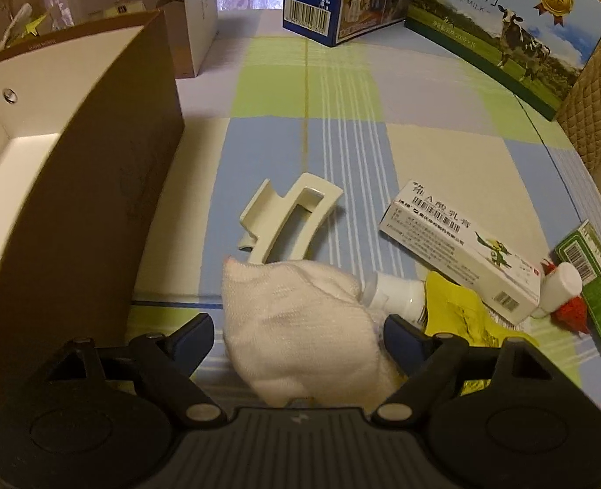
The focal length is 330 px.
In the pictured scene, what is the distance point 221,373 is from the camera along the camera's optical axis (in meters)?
0.179

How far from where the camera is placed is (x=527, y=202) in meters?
0.259

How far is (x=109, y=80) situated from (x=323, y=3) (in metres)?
0.300

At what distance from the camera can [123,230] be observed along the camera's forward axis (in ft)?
0.579

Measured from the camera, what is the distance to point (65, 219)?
0.115 m

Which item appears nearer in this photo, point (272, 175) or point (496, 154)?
point (272, 175)

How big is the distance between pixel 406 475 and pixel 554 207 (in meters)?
0.336

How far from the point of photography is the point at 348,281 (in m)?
0.156

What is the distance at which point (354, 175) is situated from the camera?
0.255 meters

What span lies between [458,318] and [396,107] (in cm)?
22.6

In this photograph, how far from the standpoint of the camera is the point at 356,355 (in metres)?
0.134

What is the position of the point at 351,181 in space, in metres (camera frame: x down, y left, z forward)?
(-0.049, -0.041, 0.252)

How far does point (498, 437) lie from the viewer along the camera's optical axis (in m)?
0.046

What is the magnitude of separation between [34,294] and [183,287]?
4.40 inches

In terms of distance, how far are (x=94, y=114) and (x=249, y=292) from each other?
0.115 meters

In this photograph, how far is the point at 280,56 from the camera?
13.28 inches

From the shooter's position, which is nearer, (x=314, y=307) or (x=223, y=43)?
(x=314, y=307)

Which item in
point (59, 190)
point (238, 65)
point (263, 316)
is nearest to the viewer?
point (59, 190)

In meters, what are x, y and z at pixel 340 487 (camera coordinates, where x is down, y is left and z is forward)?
(0.039, -0.006, 0.042)

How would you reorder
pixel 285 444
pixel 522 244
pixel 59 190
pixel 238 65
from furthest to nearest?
pixel 238 65 > pixel 522 244 > pixel 59 190 > pixel 285 444

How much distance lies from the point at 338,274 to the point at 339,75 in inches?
10.33

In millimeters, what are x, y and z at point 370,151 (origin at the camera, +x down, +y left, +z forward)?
(-81, -60, 270)

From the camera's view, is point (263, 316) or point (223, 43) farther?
point (223, 43)
